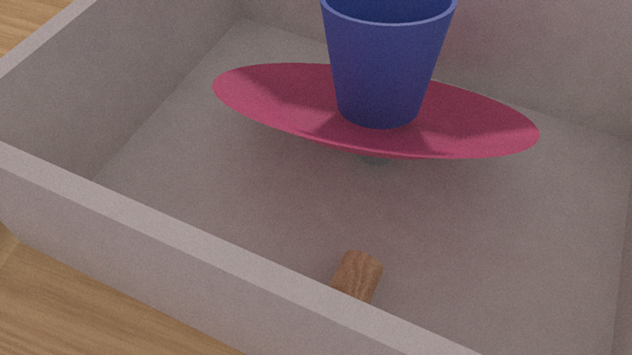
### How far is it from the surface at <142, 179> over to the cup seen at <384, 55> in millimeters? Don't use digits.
two hundred nine millimetres

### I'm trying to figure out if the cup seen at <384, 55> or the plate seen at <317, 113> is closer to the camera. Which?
the cup

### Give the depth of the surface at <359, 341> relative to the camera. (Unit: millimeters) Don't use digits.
two hundred four millimetres

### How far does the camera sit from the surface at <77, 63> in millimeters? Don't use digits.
three hundred twenty-four millimetres

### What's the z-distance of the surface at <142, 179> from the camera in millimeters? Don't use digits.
three hundred eighty-one millimetres

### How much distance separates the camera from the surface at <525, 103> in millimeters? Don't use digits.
four hundred thirty-one millimetres

